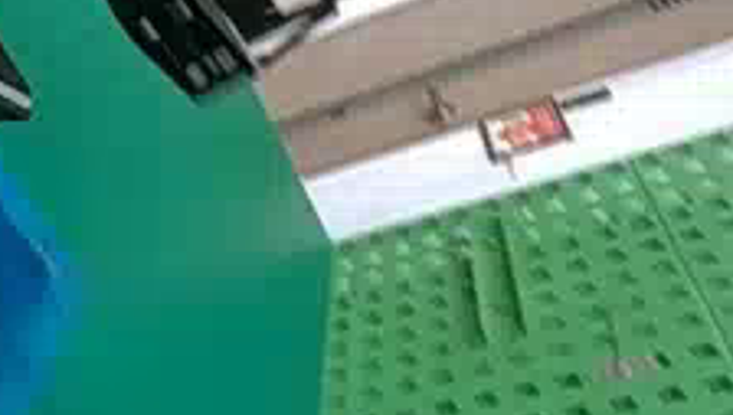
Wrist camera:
Q1. Camera distance of the surface at (x=67, y=119) (centimetres)? A rough figure will do.
A1. 68 cm

Q2. In terms of distance to the camera, which is greater: the surface at (x=247, y=116) or the surface at (x=616, y=66)?
A2. the surface at (x=616, y=66)

Q3. From where the camera is, is the surface at (x=413, y=132) the more distant one compared to the surface at (x=675, y=158)?
A3. yes

Q4. Tell me how far it is between the surface at (x=616, y=66) and the surface at (x=413, y=132). Report lengths in centimetres. A rough figure will do.
A4. 48 cm

Q5. As seen in the photo, which lies farther from the camera: the surface at (x=165, y=171) or the surface at (x=603, y=70)?
A5. the surface at (x=603, y=70)

Q6. Roughly how far is the surface at (x=675, y=158) from the surface at (x=247, y=116) in the actual scene (centimetres)? A rough figure will do.
A6. 66 cm

